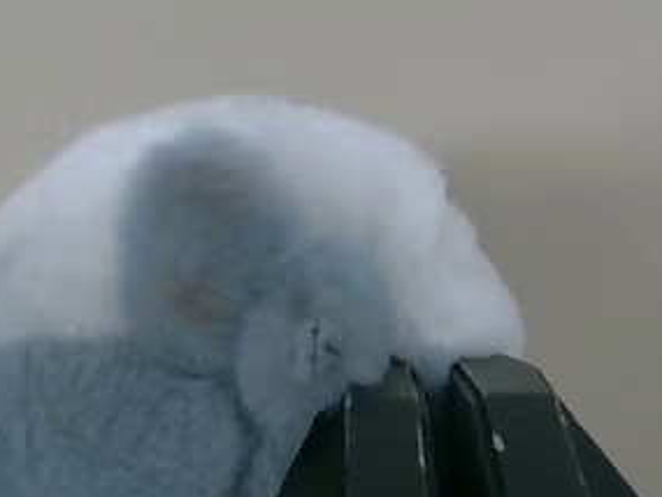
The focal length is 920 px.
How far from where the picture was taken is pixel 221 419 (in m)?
0.089

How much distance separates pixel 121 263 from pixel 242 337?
1.6cm

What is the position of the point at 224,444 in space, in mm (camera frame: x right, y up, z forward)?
(-10, -19, 88)

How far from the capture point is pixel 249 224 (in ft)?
0.301

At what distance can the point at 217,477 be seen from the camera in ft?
0.290

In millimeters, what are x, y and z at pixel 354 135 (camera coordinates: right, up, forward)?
(2, 12, 100)

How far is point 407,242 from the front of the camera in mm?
96

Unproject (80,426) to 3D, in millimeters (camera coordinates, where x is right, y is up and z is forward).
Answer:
(-26, -18, 93)

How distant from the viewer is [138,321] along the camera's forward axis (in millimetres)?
93

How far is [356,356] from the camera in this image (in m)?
0.086

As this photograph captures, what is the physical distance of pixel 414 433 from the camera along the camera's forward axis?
0.078 meters

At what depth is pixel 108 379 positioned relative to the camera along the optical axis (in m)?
0.093

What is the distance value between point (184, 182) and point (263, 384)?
0.022 meters

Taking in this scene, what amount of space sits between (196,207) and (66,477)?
0.101 ft

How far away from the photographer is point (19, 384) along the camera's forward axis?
0.095 metres
